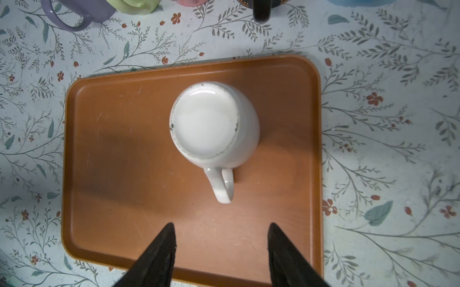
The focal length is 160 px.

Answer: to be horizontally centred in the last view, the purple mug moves right.
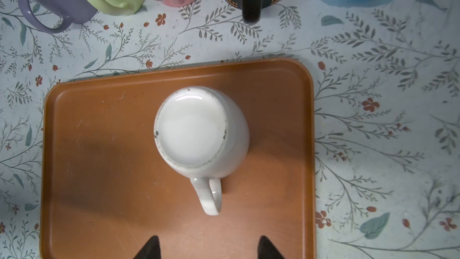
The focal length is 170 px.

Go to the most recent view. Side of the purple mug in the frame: left.
